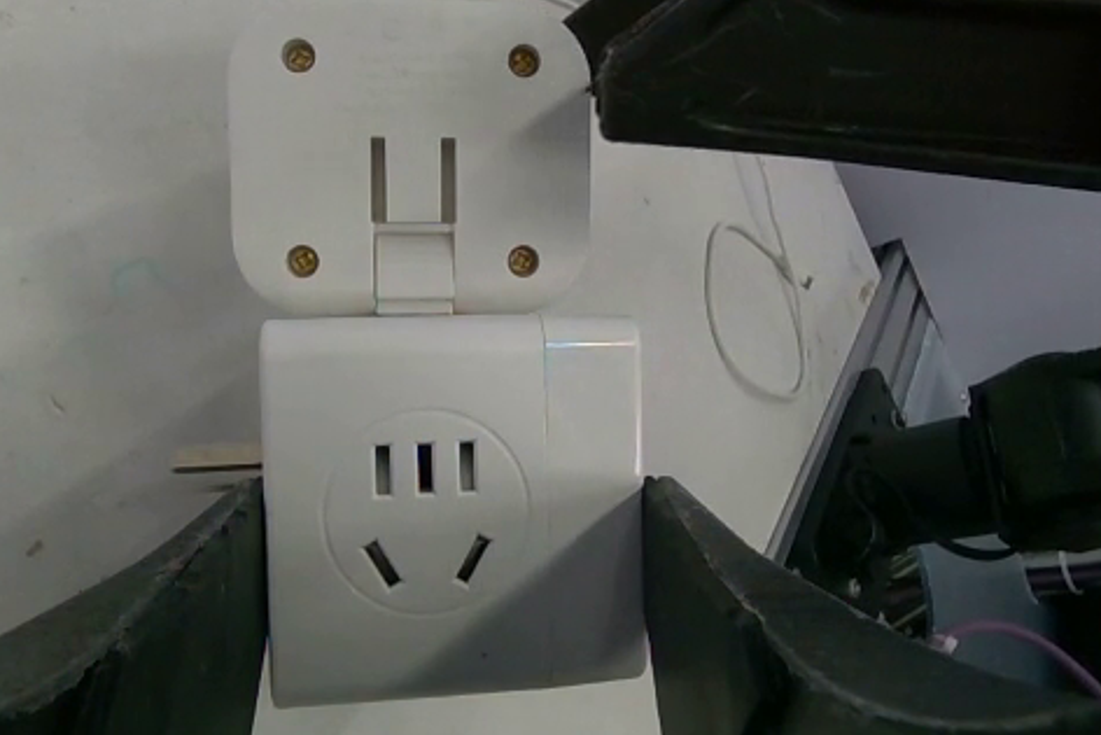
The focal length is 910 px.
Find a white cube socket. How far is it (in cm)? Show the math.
Location: (451, 460)
Opposite edges: (448, 318), (460, 691)
Apparent span = √((460 − 448)² + (691 − 318)²) = 373 px
True span ≈ 5.6 cm
Depth = focal length × true span ÷ apparent span = 910 × 5.6 ÷ 373 = 13.7 cm
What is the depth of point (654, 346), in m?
0.387
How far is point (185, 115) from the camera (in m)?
0.230
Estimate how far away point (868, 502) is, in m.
0.473
